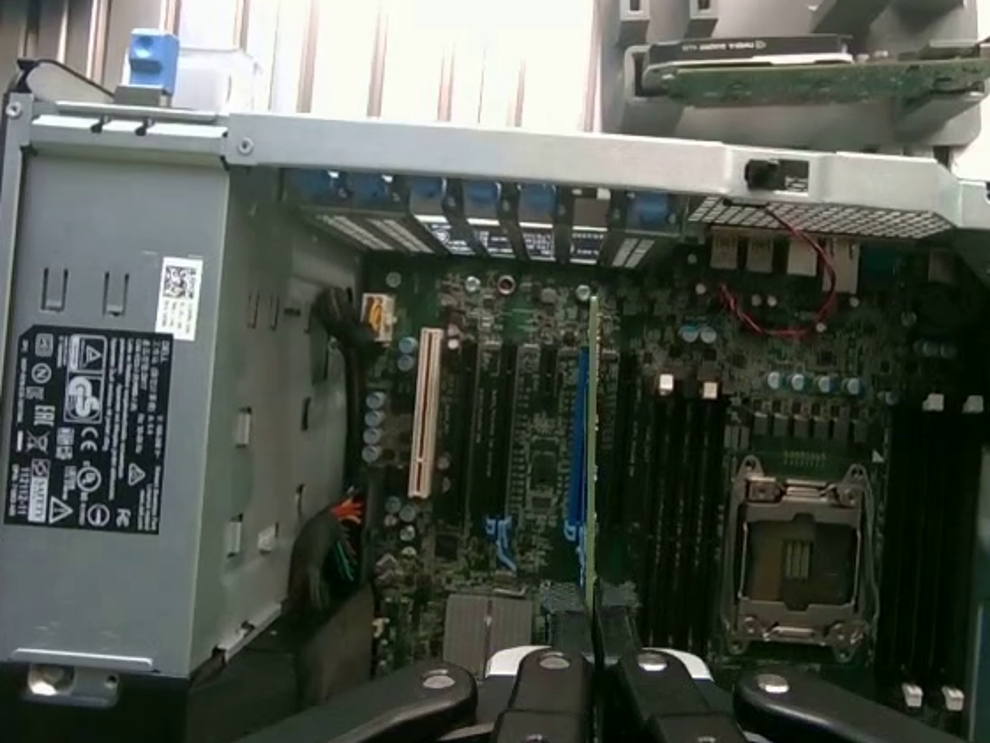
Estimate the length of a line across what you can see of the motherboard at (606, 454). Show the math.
Real span ≈ 27.5 cm
Edge pixels: (362, 454), (892, 454)
Span in the image = 892 - 362 = 530 px
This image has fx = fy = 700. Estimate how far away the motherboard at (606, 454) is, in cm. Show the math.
Depth = focal length × real span / span in the image = 700 × 27.5 / 530 = 36.3 cm
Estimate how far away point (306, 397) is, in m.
0.31
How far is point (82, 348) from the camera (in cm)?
22.1
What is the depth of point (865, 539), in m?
0.36
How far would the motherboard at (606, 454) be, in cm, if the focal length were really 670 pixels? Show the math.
Depth = focal length × real span / span in the image = 670 × 27.5 / 530 = 34.8 cm
